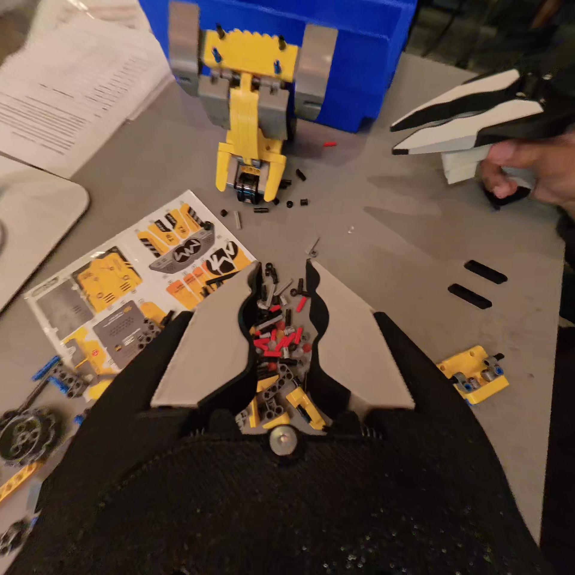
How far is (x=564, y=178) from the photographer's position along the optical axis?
0.216m

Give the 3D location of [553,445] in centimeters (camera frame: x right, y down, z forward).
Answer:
(23.0, 13.6, 20.9)

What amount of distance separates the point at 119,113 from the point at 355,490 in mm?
451

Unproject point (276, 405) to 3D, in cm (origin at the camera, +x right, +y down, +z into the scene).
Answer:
(-0.9, 9.8, 20.0)

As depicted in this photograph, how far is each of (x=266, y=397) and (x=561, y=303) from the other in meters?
0.390

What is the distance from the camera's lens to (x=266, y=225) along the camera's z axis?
26.9cm

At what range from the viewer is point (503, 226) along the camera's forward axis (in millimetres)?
275

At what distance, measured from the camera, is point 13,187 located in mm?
271

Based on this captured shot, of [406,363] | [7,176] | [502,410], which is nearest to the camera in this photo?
[406,363]

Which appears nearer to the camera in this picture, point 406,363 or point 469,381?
point 406,363

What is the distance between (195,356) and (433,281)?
25.3 cm

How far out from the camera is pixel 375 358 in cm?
7.5

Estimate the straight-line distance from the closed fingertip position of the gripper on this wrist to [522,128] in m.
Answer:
0.212

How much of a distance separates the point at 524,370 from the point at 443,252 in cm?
13.0

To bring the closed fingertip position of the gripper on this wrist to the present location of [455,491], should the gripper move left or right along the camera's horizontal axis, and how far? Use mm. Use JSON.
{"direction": "right", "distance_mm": 31}

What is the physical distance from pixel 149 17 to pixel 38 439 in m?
0.429

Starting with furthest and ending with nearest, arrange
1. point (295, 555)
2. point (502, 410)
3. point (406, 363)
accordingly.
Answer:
point (502, 410) → point (406, 363) → point (295, 555)

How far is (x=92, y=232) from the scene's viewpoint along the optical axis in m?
0.260

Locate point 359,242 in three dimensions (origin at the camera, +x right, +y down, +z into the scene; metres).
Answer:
(0.079, -0.049, 0.264)

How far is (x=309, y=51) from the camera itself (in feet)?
0.585

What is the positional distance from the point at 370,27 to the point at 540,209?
0.348 metres

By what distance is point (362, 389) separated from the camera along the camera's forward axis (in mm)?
67

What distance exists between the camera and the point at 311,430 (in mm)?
202

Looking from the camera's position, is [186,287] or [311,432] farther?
[186,287]

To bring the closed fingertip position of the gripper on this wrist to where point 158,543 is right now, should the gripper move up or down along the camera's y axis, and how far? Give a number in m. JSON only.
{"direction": "down", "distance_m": 0.056}

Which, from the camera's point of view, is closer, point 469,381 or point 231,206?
point 469,381

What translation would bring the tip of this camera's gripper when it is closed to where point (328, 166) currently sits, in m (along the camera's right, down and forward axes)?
(0.050, -0.136, 0.147)
